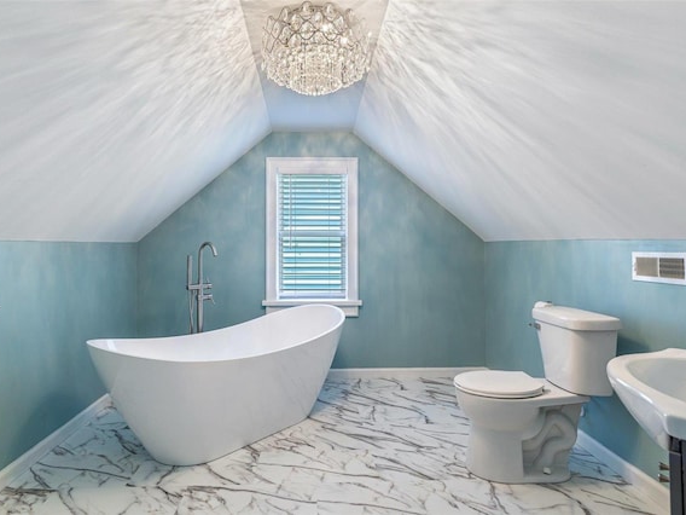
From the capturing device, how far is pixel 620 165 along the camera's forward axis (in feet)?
5.74

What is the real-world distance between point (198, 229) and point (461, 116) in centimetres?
242

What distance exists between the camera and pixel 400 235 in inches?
153

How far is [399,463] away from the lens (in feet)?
7.74

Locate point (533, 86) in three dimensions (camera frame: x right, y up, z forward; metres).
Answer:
(0.72, 0.65, 1.71)

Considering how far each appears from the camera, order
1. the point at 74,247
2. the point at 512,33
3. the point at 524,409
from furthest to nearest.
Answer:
1. the point at 74,247
2. the point at 524,409
3. the point at 512,33

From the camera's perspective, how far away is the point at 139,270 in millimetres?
3751

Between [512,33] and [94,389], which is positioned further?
[94,389]

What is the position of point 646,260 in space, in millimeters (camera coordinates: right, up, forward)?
(1416, -14, 2115)

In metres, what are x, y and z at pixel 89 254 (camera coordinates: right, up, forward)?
(-1.73, 0.02, 2.98)

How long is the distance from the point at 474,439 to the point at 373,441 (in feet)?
2.04

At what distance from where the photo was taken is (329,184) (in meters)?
3.91

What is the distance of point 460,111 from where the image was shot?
2.25 m

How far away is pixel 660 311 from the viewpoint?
80.8 inches

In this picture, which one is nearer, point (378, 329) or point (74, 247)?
point (74, 247)

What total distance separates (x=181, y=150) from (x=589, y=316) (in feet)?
8.10

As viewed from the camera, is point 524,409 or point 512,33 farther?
point 524,409

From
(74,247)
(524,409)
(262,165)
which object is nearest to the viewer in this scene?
(524,409)

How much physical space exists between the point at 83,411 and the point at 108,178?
62.8 inches

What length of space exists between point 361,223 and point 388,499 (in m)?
2.33

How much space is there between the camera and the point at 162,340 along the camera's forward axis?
2.86 m

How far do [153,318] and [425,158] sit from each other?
260cm

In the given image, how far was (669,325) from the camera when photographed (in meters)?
2.00
